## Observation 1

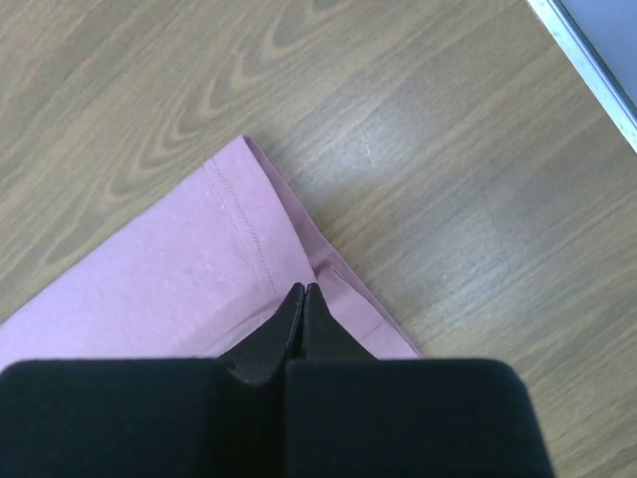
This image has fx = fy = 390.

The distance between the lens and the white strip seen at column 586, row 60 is 188 mm.
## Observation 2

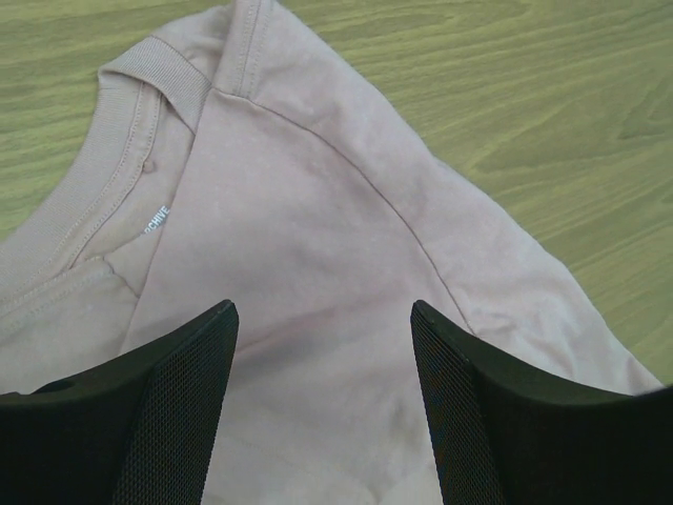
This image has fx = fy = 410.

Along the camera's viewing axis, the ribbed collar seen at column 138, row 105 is 195 mm out.
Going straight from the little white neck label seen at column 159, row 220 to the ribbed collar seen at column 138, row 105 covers 56 mm.
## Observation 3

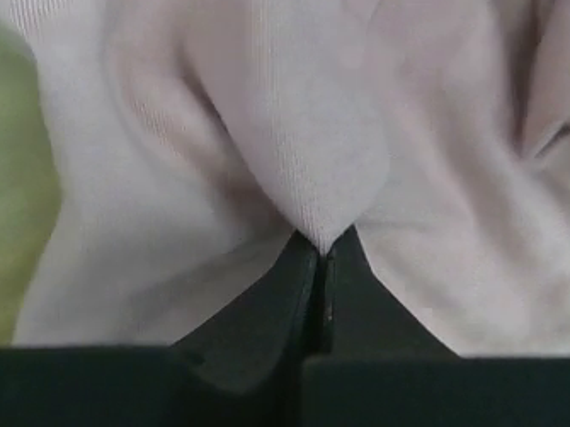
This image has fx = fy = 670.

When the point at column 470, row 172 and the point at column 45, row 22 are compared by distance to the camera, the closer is the point at column 45, row 22.
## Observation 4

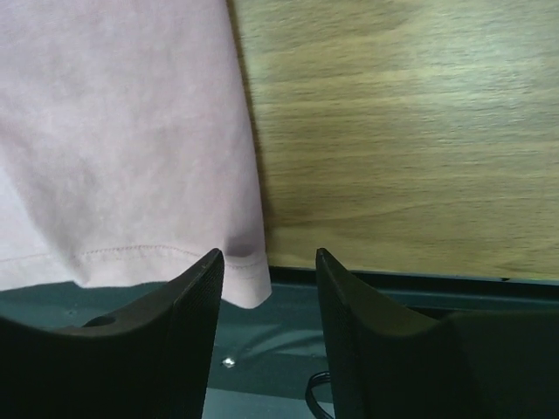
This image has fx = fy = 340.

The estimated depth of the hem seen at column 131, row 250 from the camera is 174 mm.
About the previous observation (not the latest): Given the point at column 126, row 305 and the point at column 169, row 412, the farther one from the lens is the point at column 126, row 305.
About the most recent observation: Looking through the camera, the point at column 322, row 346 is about 209 mm away.
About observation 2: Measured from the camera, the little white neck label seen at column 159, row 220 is 195 mm away.
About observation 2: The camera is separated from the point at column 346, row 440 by 218 mm.
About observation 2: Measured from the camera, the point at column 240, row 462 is 200 mm away.
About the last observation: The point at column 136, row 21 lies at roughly 118 mm from the camera.
